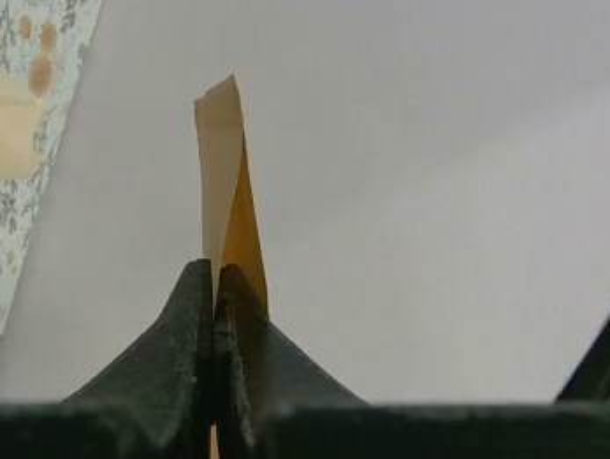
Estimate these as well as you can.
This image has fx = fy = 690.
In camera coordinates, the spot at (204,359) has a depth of 3.7 in.
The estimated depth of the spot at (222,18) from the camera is 28.3 in.
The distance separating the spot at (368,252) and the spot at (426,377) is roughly 4.8 in.
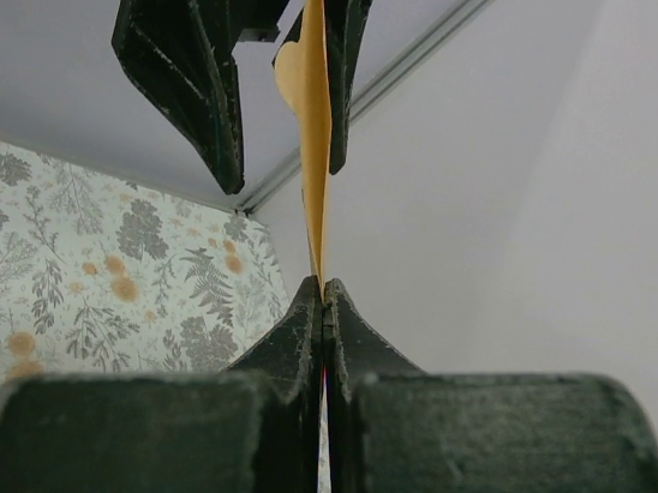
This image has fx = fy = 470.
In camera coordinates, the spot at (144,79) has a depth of 8.1 in.
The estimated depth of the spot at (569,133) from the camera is 26.1 in.
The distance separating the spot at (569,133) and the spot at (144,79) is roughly 24.8 in.
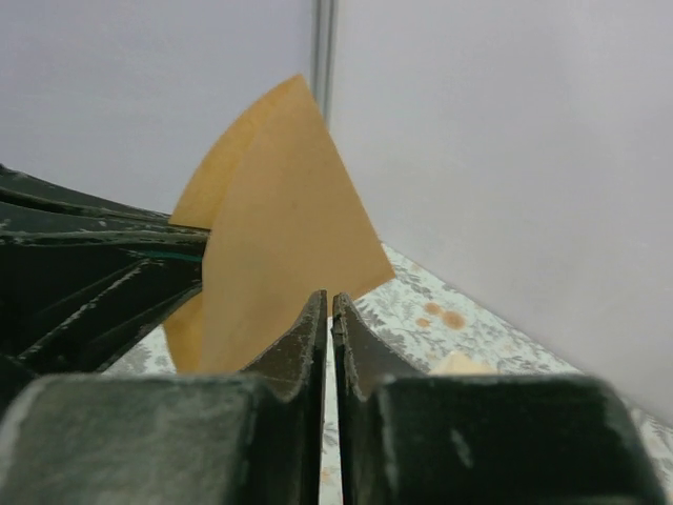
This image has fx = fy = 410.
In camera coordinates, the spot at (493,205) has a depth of 25.2 in.
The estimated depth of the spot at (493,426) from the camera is 1.2 in.
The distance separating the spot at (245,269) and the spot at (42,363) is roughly 2.8 in.
